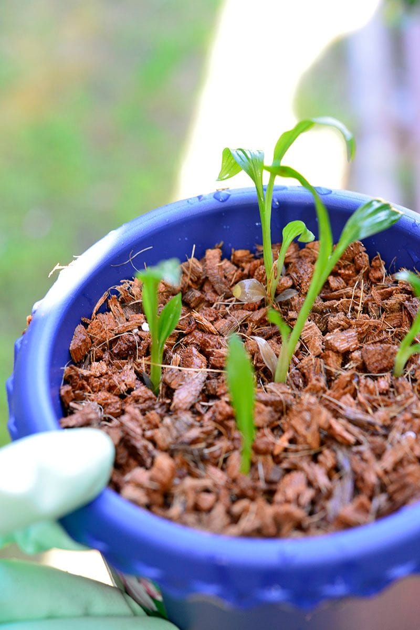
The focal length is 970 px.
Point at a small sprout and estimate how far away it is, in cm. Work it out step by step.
Position in the image: (327, 259)
Edge pixels: (274, 380), (371, 200)
Apparent span = sqrt((371 - 274)^2 + (380 - 200)^2) = 204 px
Real span: about 7.2 cm
Depth = focal length * real span / apparent span = 970 * 7.2 / 204 = 34.2 cm
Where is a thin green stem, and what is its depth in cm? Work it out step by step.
Position in the image: (268, 231)
Edge pixels: (268, 294), (271, 173)
Apparent span = sqrt((271 - 268)^2 + (294 - 173)^2) = 121 px
Real span: about 4.9 cm
Depth = focal length * real span / apparent span = 970 * 4.9 / 121 = 39.3 cm
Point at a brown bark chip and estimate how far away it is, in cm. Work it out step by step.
Position in the image: (216, 271)
Edge pixels: (210, 249), (221, 293)
Apparent span = sqrt((221 - 210)^2 + (293 - 249)^2) = 45 px
Real span: about 2.0 cm
Depth = focal length * real span / apparent span = 970 * 2.0 / 45 = 43.1 cm
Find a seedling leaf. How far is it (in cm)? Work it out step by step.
Position in the image: (241, 396)
Edge pixels: (234, 334), (249, 470)
Apparent span = sqrt((249 - 234)^2 + (470 - 334)^2) = 137 px
Real span: about 4.5 cm
Depth = focal length * real span / apparent span = 970 * 4.5 / 137 = 31.9 cm
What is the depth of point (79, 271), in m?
0.385
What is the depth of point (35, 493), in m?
0.319
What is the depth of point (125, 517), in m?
0.315
